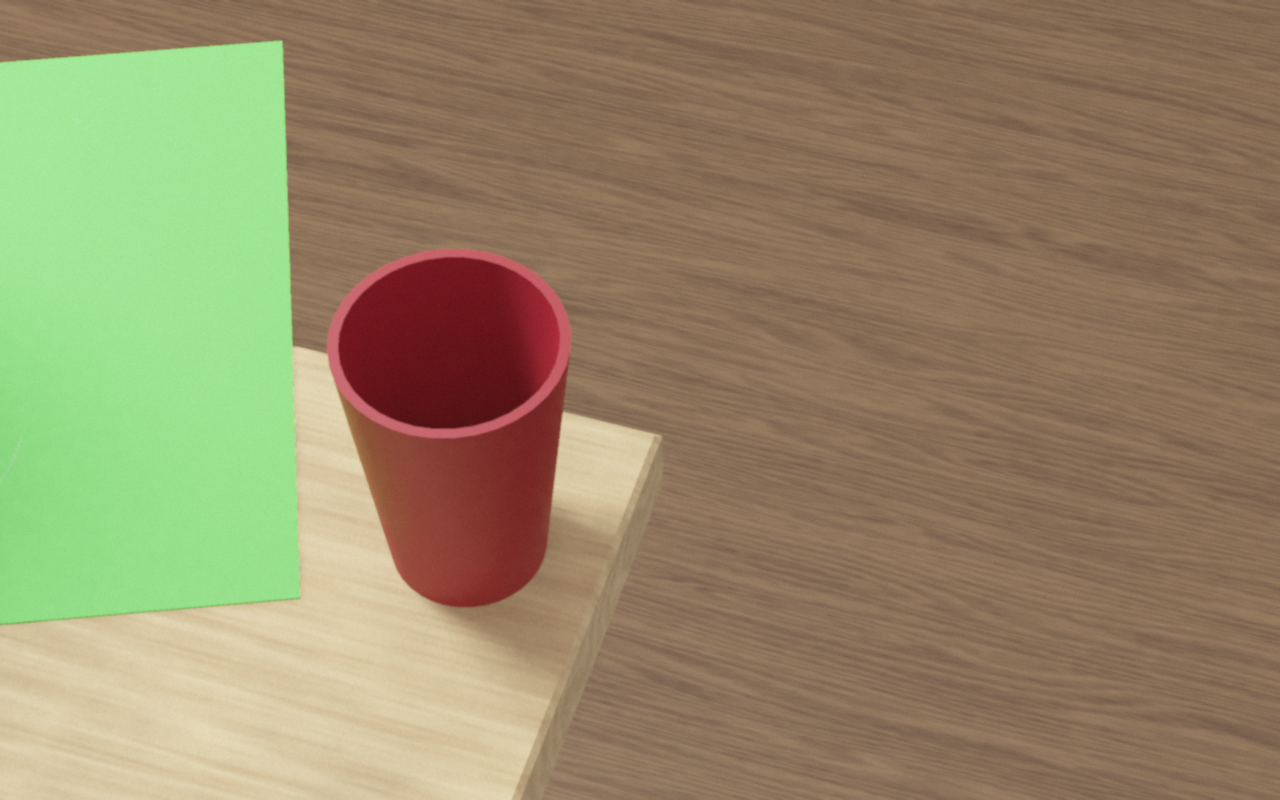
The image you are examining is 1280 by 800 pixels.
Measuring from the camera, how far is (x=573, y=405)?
1710mm

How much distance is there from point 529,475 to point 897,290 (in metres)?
0.973

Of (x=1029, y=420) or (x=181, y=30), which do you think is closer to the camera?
(x=1029, y=420)

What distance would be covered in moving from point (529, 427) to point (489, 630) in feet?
0.293

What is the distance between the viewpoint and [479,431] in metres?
0.778

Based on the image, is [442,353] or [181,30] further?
[181,30]

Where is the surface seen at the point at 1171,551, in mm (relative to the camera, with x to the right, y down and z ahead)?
(299, 85, 1642)

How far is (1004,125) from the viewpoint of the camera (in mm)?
1845

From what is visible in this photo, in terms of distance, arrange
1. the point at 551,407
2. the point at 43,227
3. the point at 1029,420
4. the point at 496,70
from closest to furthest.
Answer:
the point at 551,407 → the point at 43,227 → the point at 1029,420 → the point at 496,70

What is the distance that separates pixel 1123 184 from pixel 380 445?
1.097 meters

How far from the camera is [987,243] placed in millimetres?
1784

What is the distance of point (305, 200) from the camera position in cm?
181.2

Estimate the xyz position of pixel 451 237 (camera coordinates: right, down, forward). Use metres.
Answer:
(-0.116, -0.100, 1.792)

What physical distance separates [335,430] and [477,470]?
0.118m

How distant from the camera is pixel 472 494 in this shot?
80.3 cm

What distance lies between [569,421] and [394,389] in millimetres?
77

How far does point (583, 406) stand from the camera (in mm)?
1710

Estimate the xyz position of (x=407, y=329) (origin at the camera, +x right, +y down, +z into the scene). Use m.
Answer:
(-0.066, -0.020, 0.831)

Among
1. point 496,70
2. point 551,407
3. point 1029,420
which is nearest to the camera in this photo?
point 551,407

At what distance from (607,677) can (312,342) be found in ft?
0.974

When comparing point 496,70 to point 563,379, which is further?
point 496,70

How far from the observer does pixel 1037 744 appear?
5.135 ft

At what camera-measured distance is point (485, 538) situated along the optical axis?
0.826 m
